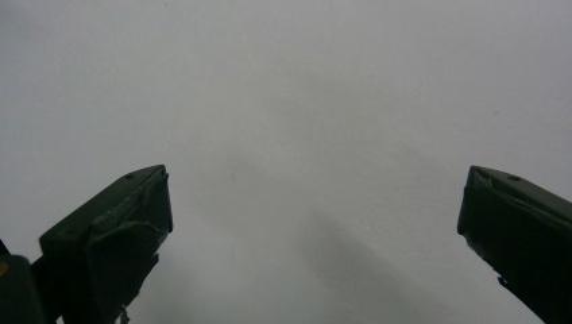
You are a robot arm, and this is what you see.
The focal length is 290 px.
whether the spot at (429,161) is farther from the viewer than the spot at (489,311)

yep

Tell me the distance from the viewpoint to the spot at (319,30). No need to be exact. Say it as you would aloud.

twenty-two centimetres

Find the depth of the spot at (188,300). No need to be exact. Say it as you would aloud.

fourteen centimetres

How far is the spot at (61,92) beyond the spot at (377,138) as seen from the camera? No need to be exact. Say it as you would aloud.

three centimetres

Tell me the distance from the viewpoint to the spot at (336,132). No need to be exact. Say it as you would aloud.

eighteen centimetres

